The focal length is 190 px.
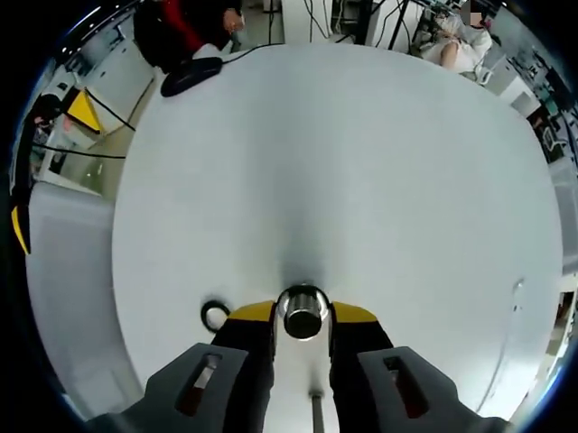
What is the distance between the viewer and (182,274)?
0.16 metres

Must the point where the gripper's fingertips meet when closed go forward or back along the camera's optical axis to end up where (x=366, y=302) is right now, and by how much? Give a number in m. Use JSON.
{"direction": "forward", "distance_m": 0.021}

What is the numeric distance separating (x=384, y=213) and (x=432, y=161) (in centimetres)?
9.6

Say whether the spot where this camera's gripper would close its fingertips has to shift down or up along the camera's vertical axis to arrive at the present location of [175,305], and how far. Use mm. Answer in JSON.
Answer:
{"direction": "down", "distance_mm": 24}

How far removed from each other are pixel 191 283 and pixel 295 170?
0.15 metres

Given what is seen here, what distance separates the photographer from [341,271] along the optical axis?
0.503 ft

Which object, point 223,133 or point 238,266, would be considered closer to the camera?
point 238,266

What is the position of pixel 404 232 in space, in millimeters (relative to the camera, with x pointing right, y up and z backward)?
(100, -11, -157)

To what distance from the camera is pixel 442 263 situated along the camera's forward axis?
0.15 m

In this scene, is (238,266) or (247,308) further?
(238,266)

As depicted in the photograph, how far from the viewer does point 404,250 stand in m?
0.15

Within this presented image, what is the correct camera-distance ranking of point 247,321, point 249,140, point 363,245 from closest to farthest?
point 247,321, point 363,245, point 249,140

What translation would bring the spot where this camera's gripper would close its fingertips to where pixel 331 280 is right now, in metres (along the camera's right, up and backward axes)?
(0.026, 0.012, -0.027)

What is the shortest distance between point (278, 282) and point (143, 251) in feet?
0.53

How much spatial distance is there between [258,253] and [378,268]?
105 mm

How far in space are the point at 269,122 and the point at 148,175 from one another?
0.16m

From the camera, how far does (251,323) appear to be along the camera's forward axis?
0.251ft

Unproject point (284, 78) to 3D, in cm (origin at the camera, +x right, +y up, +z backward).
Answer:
(-1.5, 18.6, -20.1)

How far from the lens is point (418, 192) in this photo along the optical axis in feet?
0.54

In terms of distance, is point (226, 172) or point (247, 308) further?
point (226, 172)

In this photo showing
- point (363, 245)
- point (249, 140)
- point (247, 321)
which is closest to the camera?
point (247, 321)

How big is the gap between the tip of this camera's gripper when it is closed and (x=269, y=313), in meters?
0.04

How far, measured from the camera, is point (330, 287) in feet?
0.50

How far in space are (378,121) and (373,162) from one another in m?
0.06

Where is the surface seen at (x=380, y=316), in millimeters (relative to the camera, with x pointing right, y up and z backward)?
(76, -85, -143)

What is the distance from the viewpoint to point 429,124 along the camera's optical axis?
0.18 metres

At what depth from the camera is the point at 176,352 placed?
0.14 m
